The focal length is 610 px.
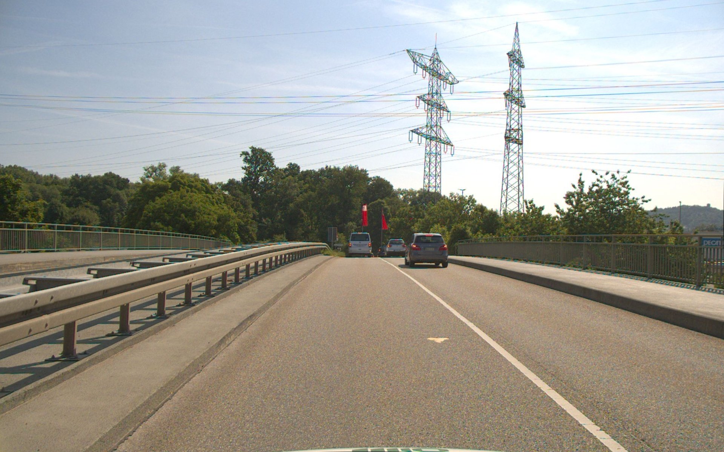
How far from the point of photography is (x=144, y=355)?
20.6 feet

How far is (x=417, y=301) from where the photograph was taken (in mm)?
12708

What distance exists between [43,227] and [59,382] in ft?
100

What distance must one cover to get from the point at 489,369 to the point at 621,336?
303 cm

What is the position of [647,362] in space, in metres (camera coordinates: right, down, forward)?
(3.18, 1.53, 6.93)

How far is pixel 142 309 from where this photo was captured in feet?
29.2

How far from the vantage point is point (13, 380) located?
479 centimetres

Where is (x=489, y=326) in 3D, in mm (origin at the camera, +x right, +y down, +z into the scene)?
(1912, 1557, 9561)

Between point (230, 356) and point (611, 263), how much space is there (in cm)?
1634

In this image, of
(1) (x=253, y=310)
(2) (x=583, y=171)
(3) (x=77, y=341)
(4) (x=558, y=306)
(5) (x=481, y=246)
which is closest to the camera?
(3) (x=77, y=341)

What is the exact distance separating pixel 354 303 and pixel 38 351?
7.20 m

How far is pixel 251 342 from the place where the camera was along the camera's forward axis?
784cm

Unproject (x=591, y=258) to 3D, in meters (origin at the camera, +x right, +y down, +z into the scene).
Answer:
(8.05, 1.25, 21.90)

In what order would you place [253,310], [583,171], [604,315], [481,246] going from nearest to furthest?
1. [253,310]
2. [604,315]
3. [481,246]
4. [583,171]

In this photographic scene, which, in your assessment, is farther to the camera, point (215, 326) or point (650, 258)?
point (650, 258)

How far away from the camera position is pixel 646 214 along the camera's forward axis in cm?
4069

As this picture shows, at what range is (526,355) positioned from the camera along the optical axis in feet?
23.9

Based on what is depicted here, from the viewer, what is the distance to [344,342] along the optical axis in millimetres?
8156

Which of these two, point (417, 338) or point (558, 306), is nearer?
point (417, 338)

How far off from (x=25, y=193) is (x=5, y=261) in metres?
15.1

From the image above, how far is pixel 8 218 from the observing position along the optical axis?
104 ft

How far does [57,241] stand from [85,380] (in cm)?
2549

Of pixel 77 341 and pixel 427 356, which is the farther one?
pixel 427 356
